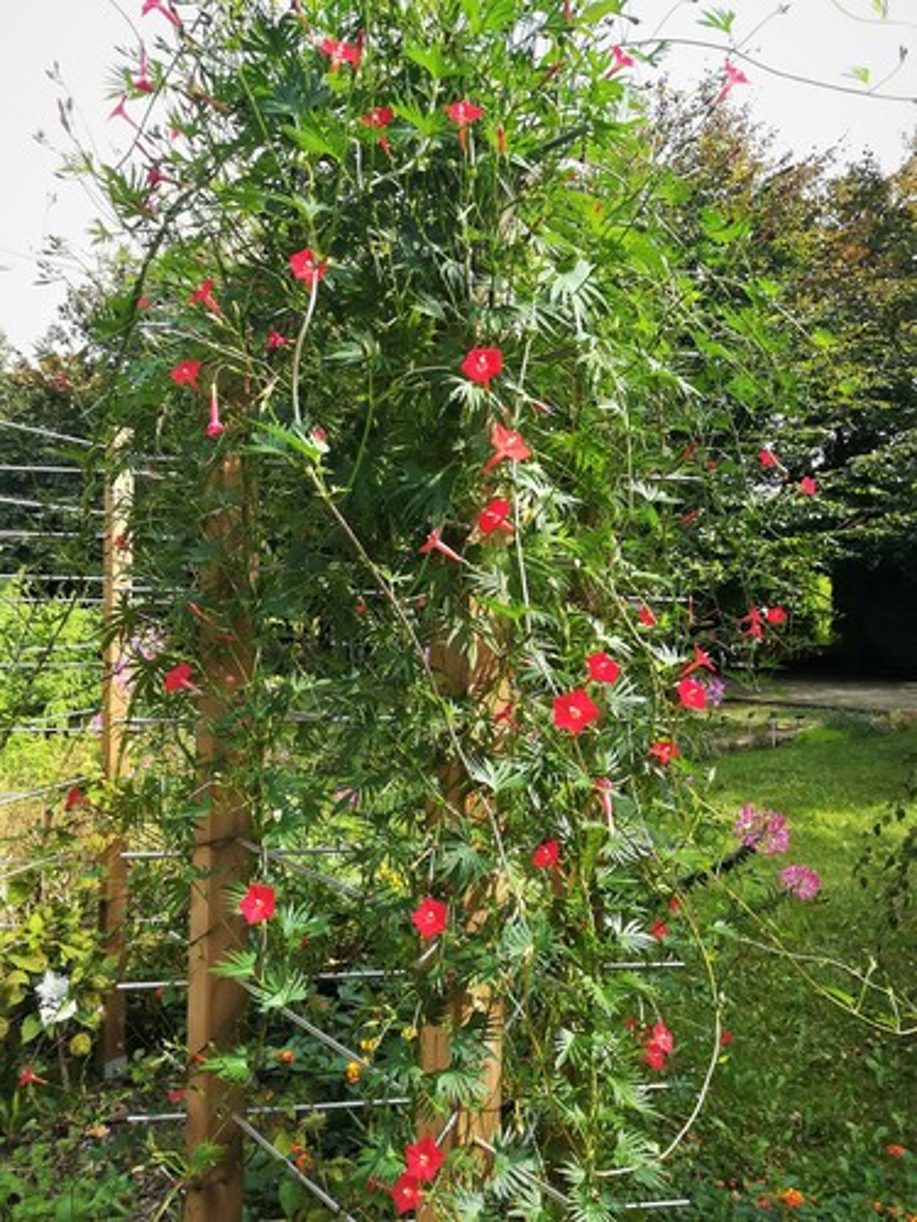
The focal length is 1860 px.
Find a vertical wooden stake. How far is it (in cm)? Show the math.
Pixel: (116, 749)
Edges: (111, 1076), (121, 431)
Apparent span = √((121 − 111)² + (1076 − 431)²) = 645 px
Physical span ≈ 148.0 cm
Distance = focal length × physical span / apparent span = 1860 × 148.0 / 645 = 426.8 cm
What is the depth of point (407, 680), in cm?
268.7
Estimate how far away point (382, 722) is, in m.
2.714
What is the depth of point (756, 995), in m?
4.893
